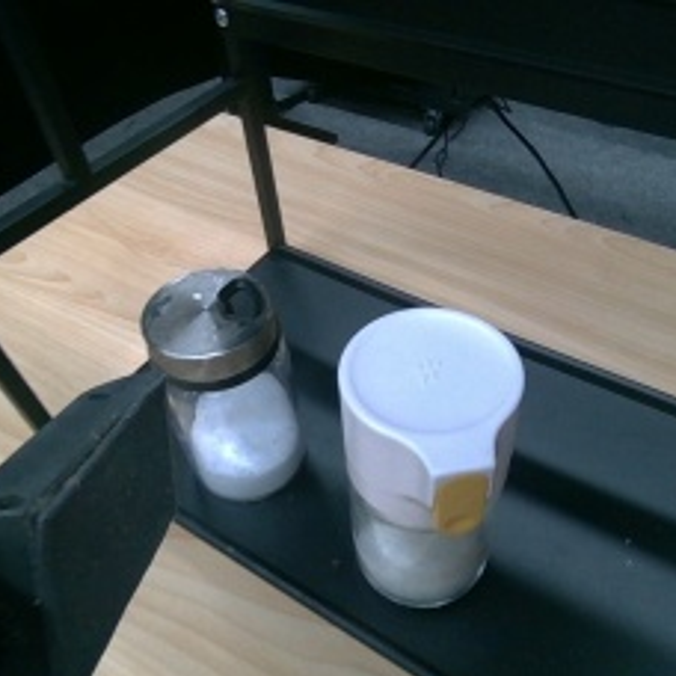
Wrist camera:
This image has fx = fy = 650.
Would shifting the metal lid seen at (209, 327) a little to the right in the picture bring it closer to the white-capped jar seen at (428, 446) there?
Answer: yes
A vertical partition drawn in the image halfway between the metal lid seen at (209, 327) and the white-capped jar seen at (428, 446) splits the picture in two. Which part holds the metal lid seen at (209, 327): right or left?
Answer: left
